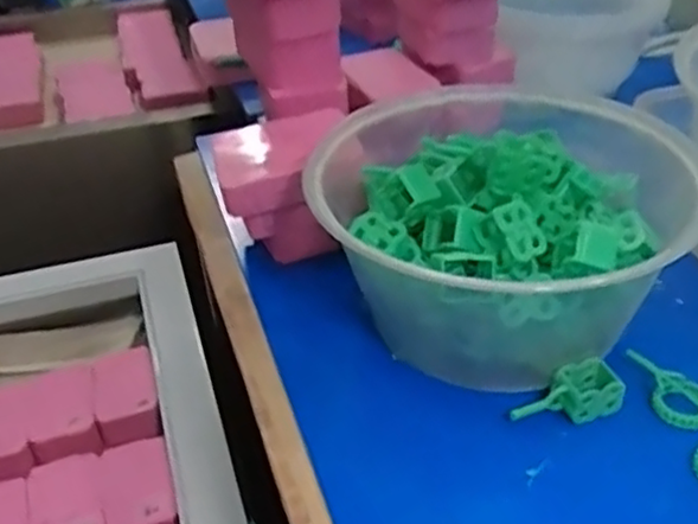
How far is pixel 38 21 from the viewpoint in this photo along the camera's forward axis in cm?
98.4

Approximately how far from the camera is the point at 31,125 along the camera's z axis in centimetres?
86.7

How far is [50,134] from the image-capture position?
788 mm

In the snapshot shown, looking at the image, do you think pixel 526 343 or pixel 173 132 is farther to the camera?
pixel 173 132

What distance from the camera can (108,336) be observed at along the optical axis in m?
0.656

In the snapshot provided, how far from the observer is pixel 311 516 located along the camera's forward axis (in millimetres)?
288

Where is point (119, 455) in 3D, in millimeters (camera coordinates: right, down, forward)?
(-156, 131, 541)

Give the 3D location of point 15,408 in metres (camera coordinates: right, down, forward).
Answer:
(-0.242, 0.106, 0.580)

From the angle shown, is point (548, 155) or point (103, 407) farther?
point (103, 407)

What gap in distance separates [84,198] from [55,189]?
0.033 metres

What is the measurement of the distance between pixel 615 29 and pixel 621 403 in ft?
0.965

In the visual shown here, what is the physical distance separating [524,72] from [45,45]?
0.724m

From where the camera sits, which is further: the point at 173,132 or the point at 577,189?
the point at 173,132

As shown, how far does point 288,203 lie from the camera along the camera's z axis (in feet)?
1.266

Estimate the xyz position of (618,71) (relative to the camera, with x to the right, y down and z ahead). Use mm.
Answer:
(185, -131, 542)

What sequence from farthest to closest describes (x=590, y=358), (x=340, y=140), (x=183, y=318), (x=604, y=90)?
(x=183, y=318) → (x=604, y=90) → (x=340, y=140) → (x=590, y=358)

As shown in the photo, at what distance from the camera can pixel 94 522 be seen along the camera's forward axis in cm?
49.5

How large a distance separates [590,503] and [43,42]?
95.4 cm

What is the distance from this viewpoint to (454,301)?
297mm

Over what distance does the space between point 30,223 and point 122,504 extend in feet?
1.287

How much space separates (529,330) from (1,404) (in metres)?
0.444

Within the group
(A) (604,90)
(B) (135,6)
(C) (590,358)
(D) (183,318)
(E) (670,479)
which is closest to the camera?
(E) (670,479)

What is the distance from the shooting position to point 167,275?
0.693 m
